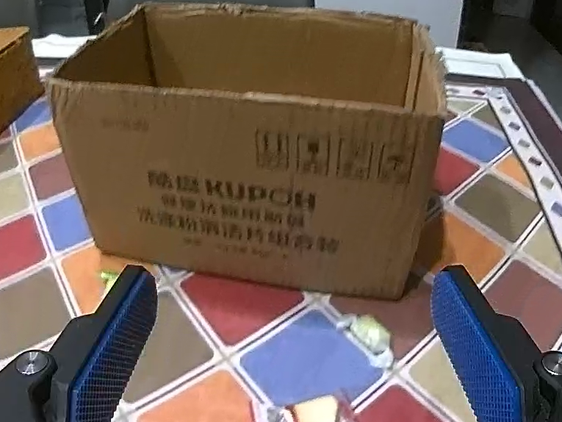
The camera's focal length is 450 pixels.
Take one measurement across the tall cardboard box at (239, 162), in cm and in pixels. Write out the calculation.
Real size ≈ 20.1 cm
Edges: (227, 274), (256, 7)
Apparent size = √((256 - 227)² + (274 - 7)²) = 269 px
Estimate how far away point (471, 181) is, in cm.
40.1
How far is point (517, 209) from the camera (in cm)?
37.0
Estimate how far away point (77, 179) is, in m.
0.279
